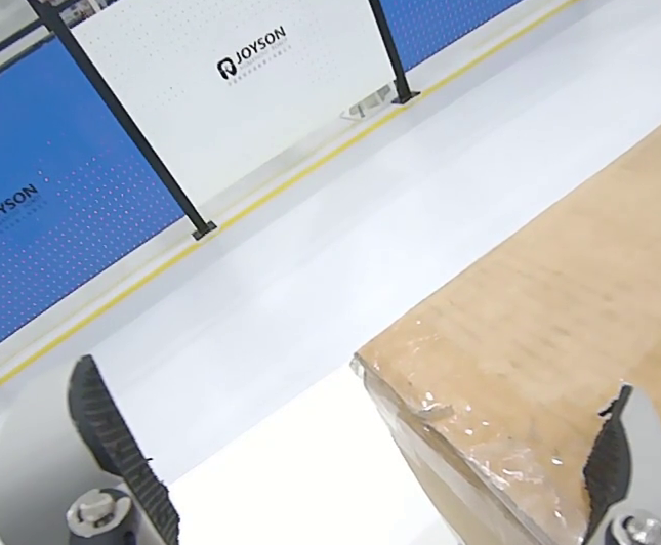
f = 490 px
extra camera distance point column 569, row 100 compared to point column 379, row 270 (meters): 0.41
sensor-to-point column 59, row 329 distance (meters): 2.62
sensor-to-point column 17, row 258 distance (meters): 2.49
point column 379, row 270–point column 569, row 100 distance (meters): 1.19
